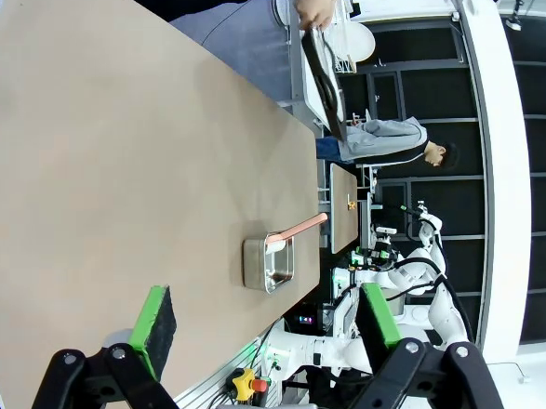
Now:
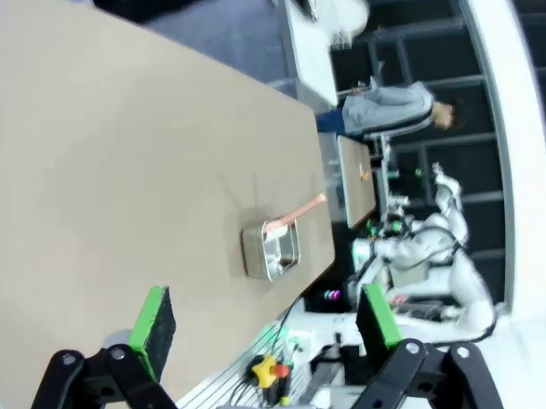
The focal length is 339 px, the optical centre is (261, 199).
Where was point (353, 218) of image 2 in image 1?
[337, 245]
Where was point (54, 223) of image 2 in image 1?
[75, 205]
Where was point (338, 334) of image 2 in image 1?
[317, 354]
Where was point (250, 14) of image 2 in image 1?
[258, 33]
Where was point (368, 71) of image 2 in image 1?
[365, 103]
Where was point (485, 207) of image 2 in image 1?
[464, 248]
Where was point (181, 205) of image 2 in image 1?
[193, 208]
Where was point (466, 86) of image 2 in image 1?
[459, 127]
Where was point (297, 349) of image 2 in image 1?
[274, 366]
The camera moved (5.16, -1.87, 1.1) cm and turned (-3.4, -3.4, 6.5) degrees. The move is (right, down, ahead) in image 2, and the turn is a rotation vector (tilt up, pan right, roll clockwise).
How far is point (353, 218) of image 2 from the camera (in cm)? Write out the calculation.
Same point in image 1: (337, 245)
Lens distortion: small
Without the rotation = (337, 245) rotated by (3.4, 3.4, -6.5) degrees = (362, 215)
Disparity in x = 362 - 353 = 9 px, too small to triangulate
Estimated depth: about 216.9 cm
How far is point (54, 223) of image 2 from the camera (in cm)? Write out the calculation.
Same point in image 1: (75, 205)
Lens distortion: too large to triangulate
Estimated depth: about 33.2 cm
